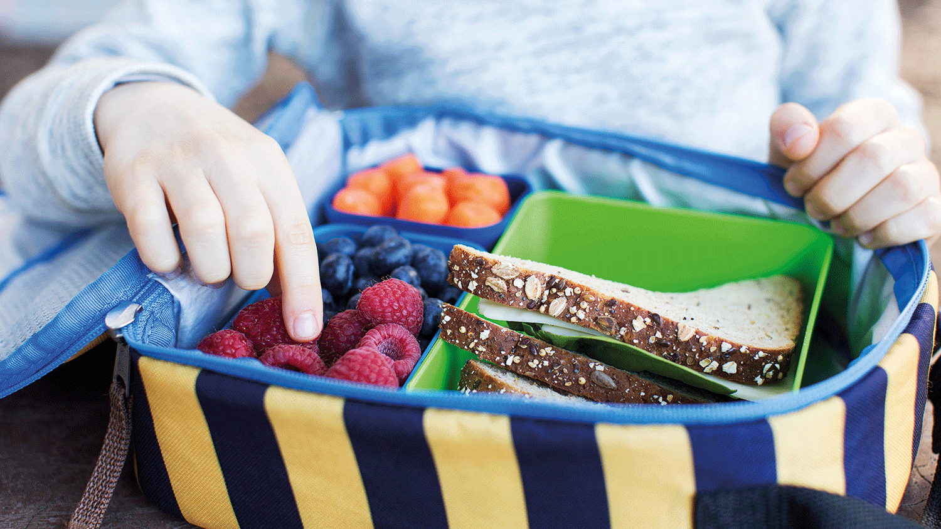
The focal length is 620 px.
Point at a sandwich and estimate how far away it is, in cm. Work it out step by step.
Pixel: (632, 320)
Edge pixels: (446, 309), (796, 340)
Apparent size = √((796 − 446)² + (340 − 309)²) = 351 px
Real size ≈ 10.8 cm
Distance from the camera = focal length × real size ÷ apparent size = 620 × 10.8 ÷ 351 = 19.1 cm
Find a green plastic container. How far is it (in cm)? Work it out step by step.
Pixel: (650, 259)
Edge pixels: (466, 296), (831, 244)
Apparent size = √((831 − 466)² + (296 − 244)²) = 369 px
Real size ≈ 14.3 cm
Distance from the camera = focal length × real size ÷ apparent size = 620 × 14.3 ÷ 369 = 24.0 cm
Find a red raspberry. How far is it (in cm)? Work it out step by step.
Pixel: (263, 324)
Edge pixels: (240, 310), (315, 344)
Apparent size = √((315 − 240)² + (344 − 310)²) = 82 px
Real size ≈ 2.2 cm
Distance from the camera = focal length × real size ÷ apparent size = 620 × 2.2 ÷ 82 = 16.6 cm
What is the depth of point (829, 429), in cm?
12.1
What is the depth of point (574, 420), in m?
0.12
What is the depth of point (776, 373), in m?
0.18
